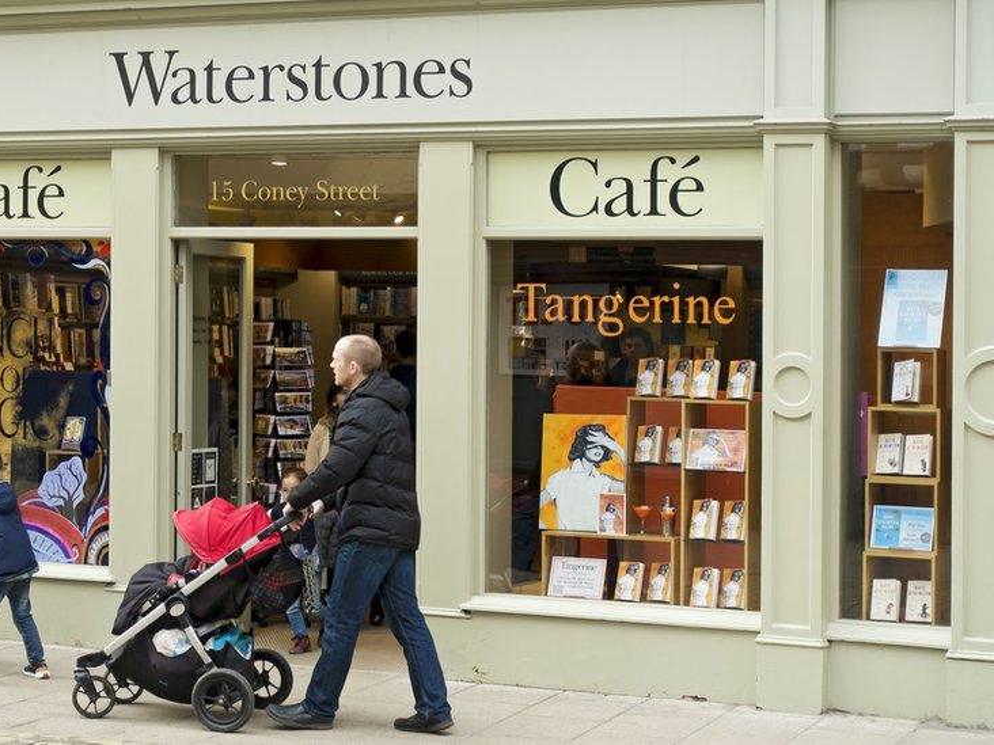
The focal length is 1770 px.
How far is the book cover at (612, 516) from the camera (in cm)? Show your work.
Endpoints: (612, 492), (612, 535)
Real size ≈ 25.0 cm
Size in pixels = 535 − 492 = 43 px
Distance from the camera = focal length × real size / size in pixels = 1770 × 25.0 / 43 = 1029.1 cm
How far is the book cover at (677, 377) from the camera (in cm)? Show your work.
Endpoints: (681, 358), (676, 397)
Real size ≈ 22.6 cm
Size in pixels = √((681 − 676)² + (397 − 358)²) = 39 px
Distance from the camera = focal length × real size / size in pixels = 1770 × 22.6 / 39 = 1025.7 cm
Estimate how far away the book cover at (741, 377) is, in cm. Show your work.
Endpoints: (741, 359), (741, 400)
Real size ≈ 22.9 cm
Size in pixels = 400 − 359 = 41 px
Distance from the camera = focal length × real size / size in pixels = 1770 × 22.9 / 41 = 988.6 cm
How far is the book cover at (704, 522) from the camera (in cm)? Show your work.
Endpoints: (704, 498), (704, 540)
Real size ≈ 24.0 cm
Size in pixels = 540 − 498 = 42 px
Distance from the camera = focal length × real size / size in pixels = 1770 × 24.0 / 42 = 1011.4 cm
